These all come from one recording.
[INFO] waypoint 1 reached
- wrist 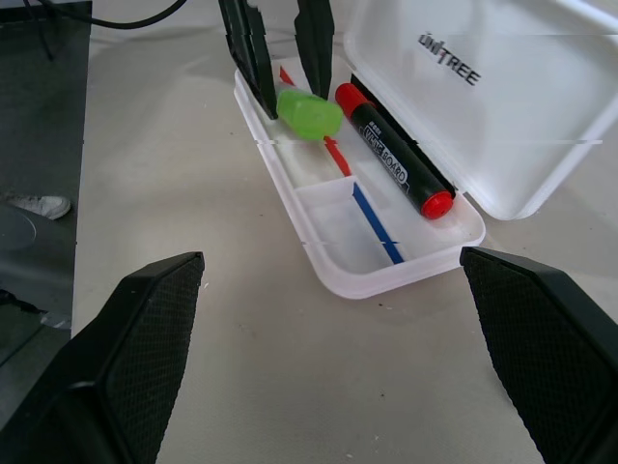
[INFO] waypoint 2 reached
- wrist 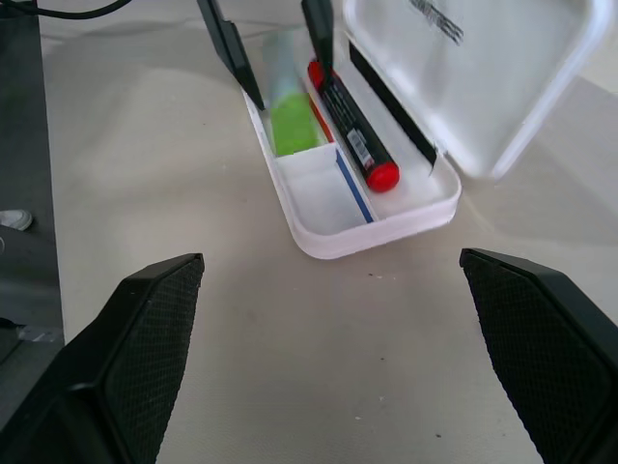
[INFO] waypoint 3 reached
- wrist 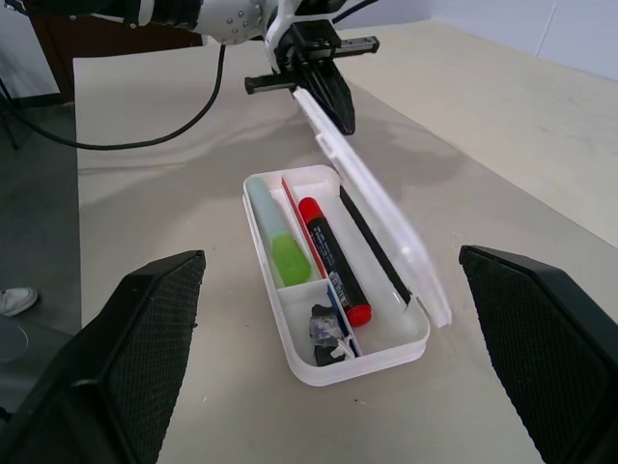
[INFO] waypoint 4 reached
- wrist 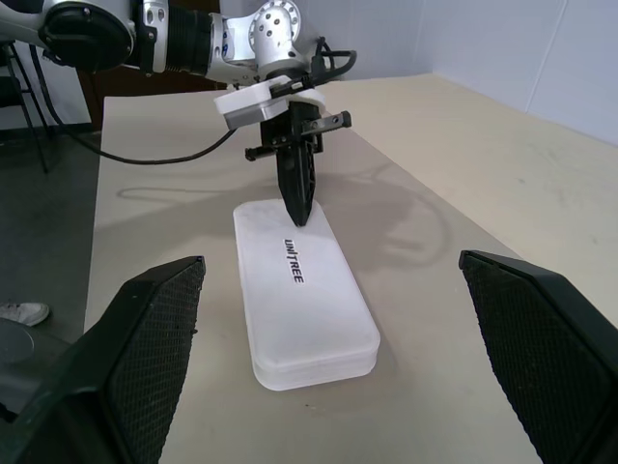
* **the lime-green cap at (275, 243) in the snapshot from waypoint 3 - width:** 2.2 centimeters
